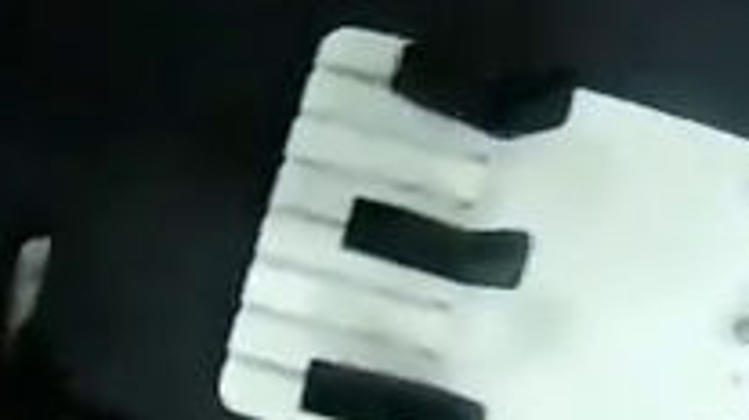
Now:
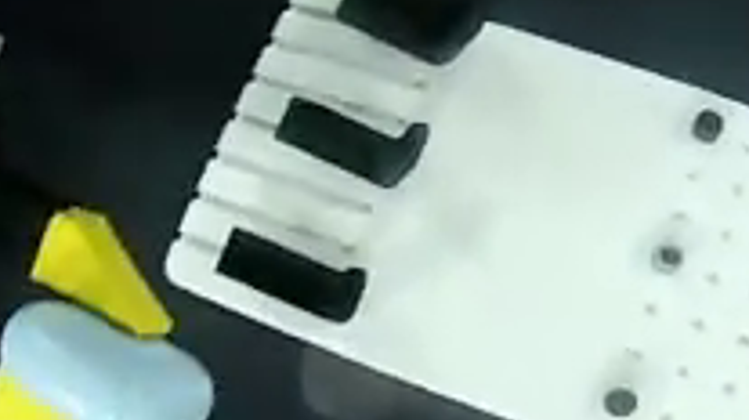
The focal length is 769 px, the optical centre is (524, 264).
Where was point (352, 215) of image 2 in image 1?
[428, 316]
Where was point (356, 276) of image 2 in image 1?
[483, 404]
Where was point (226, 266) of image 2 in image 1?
[314, 399]
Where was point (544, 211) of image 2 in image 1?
[631, 294]
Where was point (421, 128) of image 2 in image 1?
[521, 231]
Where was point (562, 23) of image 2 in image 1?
[624, 77]
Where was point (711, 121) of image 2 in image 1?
out of view
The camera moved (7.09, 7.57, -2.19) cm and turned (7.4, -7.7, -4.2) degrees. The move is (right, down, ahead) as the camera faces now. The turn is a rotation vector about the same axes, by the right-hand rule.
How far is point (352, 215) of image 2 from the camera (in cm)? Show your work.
Match in image 1: (428, 316)
Lens distortion: small
Corrected for the turn = (428, 316) rotated by (-7.4, 7.7, 4.2) degrees = (524, 413)
Parallax in y = 413 - 215 = 198 px
Pixels from centre = 413 - 264 = 149 px
Depth = (focal length · move down - pixels from centre · move ahead) / parallax = (769 · 7.57 - 149 · (-2.19)) / 198 = (5821.33 - (-326.31)) / 198 = 6147.64 / 198 = 31.0 cm
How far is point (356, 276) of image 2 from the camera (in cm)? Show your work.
Match in image 1: (483, 404)
Lens distortion: small
Corrected for the turn = (483, 404) rotated by (-7.4, 7.7, 4.2) degrees = (573, 510)
Parallax in y = 510 - 276 = 234 px
Pixels from centre = 510 - 264 = 246 px
Depth = (focal length · move down - pixels from centre · move ahead) / parallax = (769 · 7.57 - 246 · (-2.19)) / 234 = (5821.33 - (-538.74)) / 234 = 6360.07 / 234 = 27.2 cm
